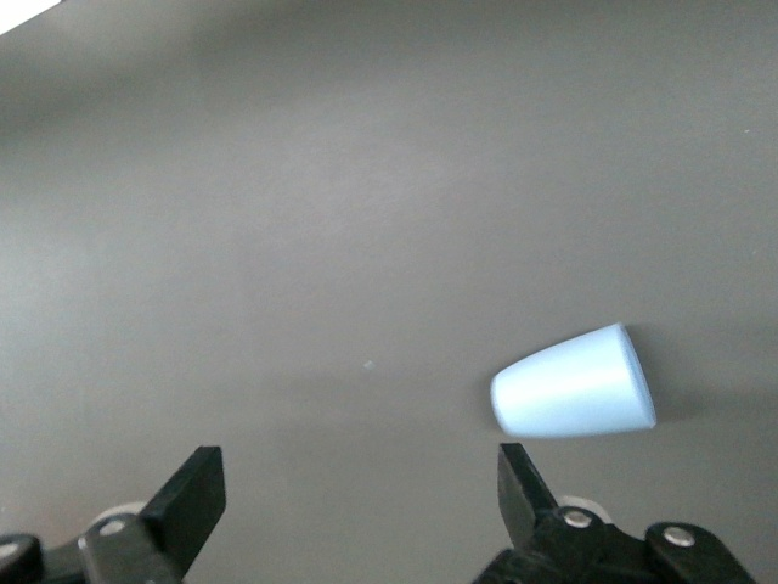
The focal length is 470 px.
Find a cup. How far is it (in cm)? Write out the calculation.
Location: (579, 388)
Edge pixels: (553, 345), (582, 434)
Apparent size = sqrt((582 - 553)^2 + (434 - 345)^2) = 94 px
Actual size ≈ 7.2 cm
Depth = focal length * actual size / apparent size = 470 * 7.2 / 94 = 36.0 cm
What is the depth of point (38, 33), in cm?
58.6
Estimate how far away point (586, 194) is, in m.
0.38
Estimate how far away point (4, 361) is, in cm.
70.6
